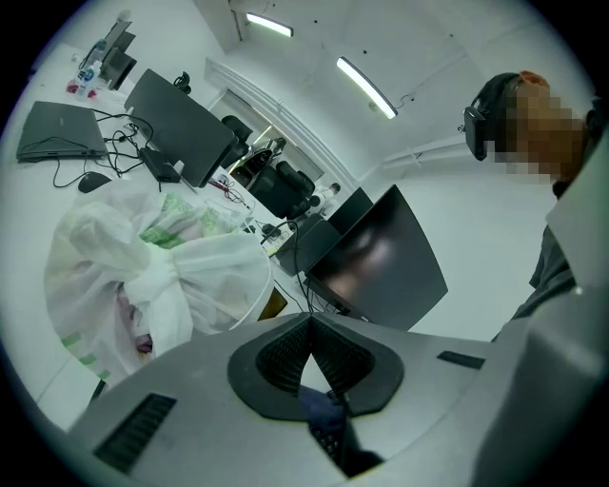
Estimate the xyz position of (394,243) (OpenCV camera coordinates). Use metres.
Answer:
(0.257, 0.000, 0.392)

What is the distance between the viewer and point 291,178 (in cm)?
139.8

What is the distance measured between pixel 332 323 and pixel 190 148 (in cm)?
63.3

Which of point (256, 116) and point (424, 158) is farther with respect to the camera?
point (256, 116)

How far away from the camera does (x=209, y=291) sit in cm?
11.9

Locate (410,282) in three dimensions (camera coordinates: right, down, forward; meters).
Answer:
(0.374, 0.139, 0.452)

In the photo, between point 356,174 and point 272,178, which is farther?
point 356,174

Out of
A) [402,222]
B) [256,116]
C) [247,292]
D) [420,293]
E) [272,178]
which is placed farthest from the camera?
[256,116]

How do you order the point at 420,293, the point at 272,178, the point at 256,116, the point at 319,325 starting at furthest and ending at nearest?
the point at 256,116
the point at 272,178
the point at 420,293
the point at 319,325

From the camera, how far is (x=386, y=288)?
1.444ft

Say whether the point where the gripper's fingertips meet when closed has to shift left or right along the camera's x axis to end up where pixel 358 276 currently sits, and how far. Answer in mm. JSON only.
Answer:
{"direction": "right", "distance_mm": 141}

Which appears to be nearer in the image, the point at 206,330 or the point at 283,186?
the point at 206,330

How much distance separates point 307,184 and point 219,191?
106.3 cm

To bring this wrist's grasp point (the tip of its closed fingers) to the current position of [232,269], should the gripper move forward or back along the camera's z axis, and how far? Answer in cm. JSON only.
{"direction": "forward", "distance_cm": 4.5}

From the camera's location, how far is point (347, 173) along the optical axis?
2.71 meters

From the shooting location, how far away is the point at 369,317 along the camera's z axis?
0.47 meters

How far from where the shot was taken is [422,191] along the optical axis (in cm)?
141.7

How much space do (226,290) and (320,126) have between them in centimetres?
323.3

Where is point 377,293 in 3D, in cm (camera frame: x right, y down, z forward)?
(23.1, 16.5, 44.0)

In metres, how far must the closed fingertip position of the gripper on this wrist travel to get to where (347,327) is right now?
0.03

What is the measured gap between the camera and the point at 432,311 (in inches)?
28.58

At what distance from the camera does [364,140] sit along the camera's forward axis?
2.38m

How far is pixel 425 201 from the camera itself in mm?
1309

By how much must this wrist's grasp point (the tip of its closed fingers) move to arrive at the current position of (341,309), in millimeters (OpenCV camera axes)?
(136, 233, 478)

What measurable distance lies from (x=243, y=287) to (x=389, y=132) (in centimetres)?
300.2

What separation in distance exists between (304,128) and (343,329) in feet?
10.59

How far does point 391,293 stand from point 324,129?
120.76 inches
